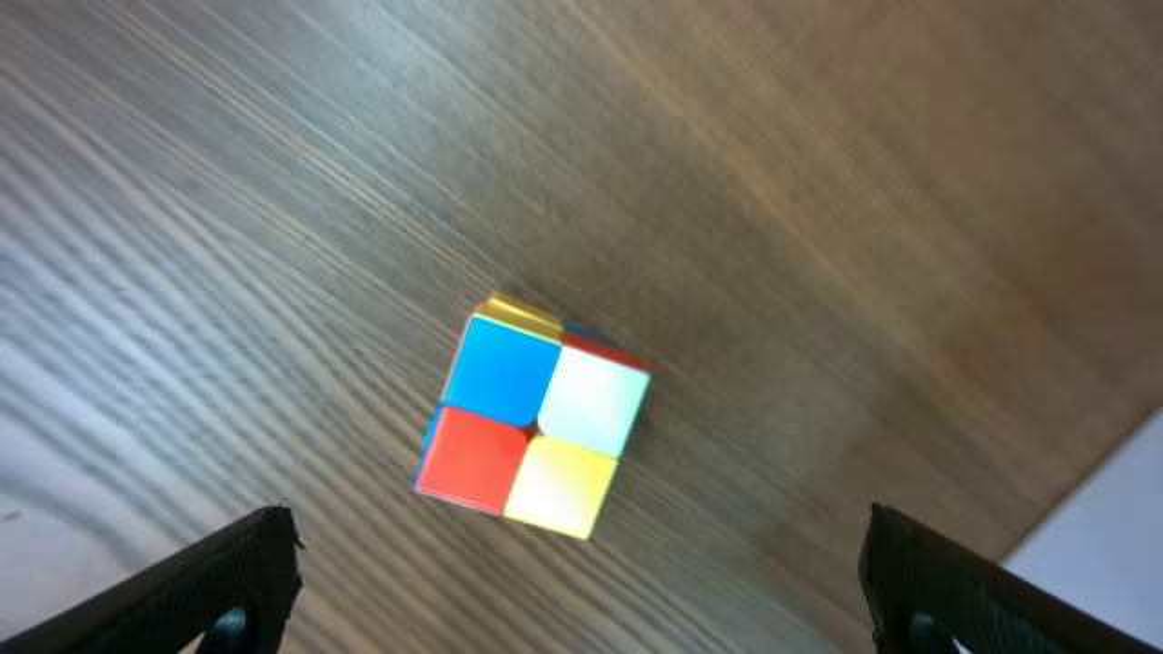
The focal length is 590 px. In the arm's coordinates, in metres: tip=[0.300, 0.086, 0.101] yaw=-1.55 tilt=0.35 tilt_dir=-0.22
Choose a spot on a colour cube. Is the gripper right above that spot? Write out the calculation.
Colour cube: pixel (531, 426)
Spot straight below the gripper: (558, 428)
Offset right in the picture ≈ -0.008 m
Offset up in the picture ≈ 0.001 m
Picture right, in the arm's axes = (cos(yaw), sin(yaw)) = (cos(-1.55), sin(-1.55)) = (0.021, -1.000)
Picture up, in the arm's axes = (-sin(yaw), cos(yaw)) = (1.000, 0.021)
Move = offset right × picture right + offset up × picture up = -0.008 × (0.021, -1.000) + 0.001 × (1.000, 0.021) = (0.001, 0.008) m
Goal = tip + move = (0.300, 0.086) + (0.001, 0.008) = (0.301, 0.094) m
Length of the move = √(0.001² + 0.008²) = 0.008 m
Lined up (within 0.02 m)? 0.008 < 0.02, so yes
